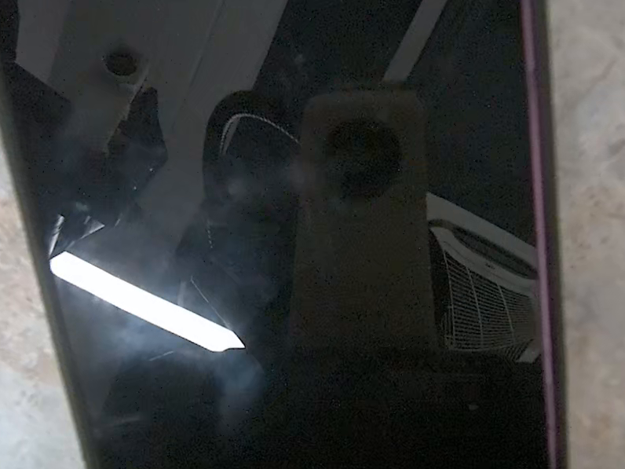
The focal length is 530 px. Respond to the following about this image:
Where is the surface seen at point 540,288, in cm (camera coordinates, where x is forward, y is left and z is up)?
(8.0, -3.6, -0.8)

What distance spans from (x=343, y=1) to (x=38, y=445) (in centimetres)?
8.6

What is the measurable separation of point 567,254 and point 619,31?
32mm

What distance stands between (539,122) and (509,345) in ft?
0.104

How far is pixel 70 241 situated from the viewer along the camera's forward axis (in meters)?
0.084

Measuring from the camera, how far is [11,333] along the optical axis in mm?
92

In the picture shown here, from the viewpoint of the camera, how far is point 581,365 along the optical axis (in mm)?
84

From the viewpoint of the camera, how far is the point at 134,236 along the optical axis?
0.082 metres

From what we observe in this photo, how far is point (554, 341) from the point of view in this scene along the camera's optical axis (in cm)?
8.1

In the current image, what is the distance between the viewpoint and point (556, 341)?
0.267 ft

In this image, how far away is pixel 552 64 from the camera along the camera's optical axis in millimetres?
81

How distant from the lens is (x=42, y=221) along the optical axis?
84 millimetres

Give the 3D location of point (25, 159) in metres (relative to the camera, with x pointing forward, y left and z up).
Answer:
(0.084, 0.043, 0.010)

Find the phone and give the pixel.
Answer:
(305, 419)
